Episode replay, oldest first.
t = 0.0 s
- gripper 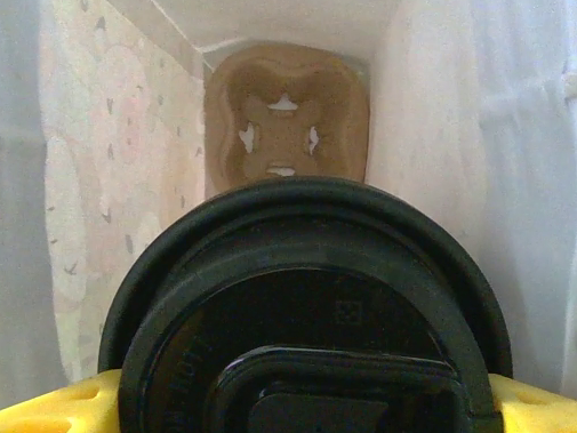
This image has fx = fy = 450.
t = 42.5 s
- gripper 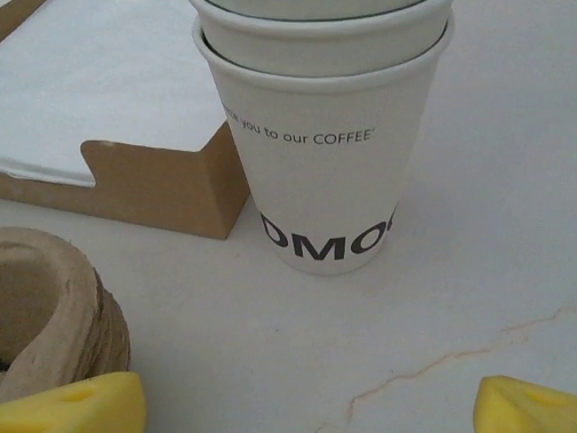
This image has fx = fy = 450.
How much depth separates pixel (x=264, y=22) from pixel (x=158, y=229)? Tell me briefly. It's 0.123 m farther away.
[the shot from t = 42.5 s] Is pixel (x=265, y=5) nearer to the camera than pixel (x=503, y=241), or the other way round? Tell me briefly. It's pixel (x=265, y=5).
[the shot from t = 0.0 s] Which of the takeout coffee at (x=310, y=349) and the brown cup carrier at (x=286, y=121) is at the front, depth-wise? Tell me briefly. That would be the takeout coffee.
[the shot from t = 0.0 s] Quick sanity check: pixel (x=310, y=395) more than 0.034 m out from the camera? Yes.
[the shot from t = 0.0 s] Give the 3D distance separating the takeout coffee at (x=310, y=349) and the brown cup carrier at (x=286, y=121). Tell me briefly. Straight line: 0.246 m.
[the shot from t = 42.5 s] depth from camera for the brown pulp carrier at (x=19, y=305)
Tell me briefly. It's 0.144 m away.
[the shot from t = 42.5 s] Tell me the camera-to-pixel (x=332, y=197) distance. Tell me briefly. Looks like 0.167 m.
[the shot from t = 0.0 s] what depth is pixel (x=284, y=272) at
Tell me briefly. 0.075 m from the camera.
